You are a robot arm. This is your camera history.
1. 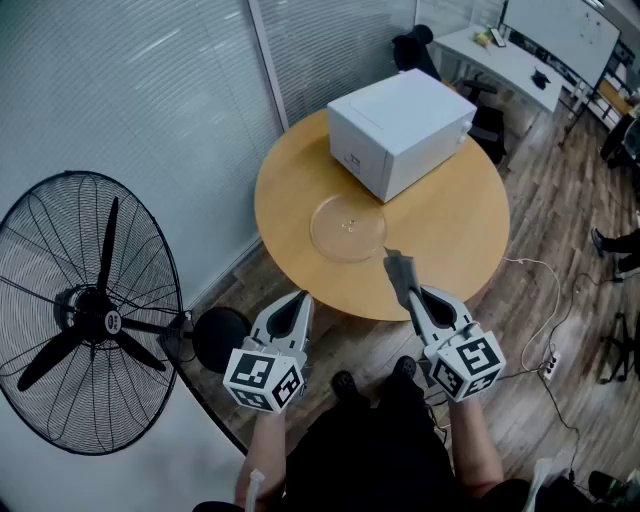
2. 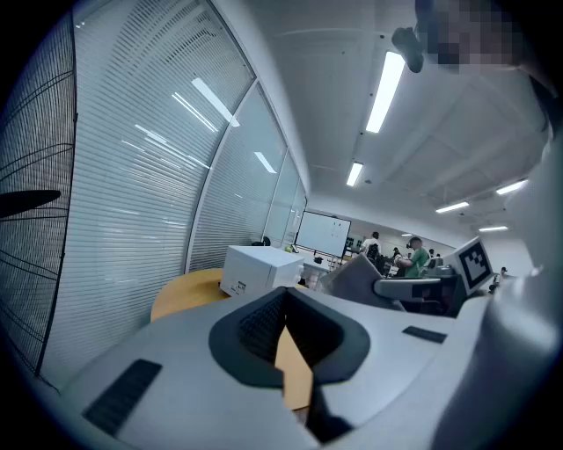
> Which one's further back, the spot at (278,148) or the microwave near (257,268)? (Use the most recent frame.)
spot at (278,148)
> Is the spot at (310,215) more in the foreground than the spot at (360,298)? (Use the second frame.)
no
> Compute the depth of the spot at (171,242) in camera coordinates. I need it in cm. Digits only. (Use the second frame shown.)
65.2
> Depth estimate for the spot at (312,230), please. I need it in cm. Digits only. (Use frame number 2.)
310.8
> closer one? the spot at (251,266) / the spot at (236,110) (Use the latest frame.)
spot at (251,266)
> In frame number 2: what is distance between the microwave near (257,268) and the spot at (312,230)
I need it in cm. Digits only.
268.6
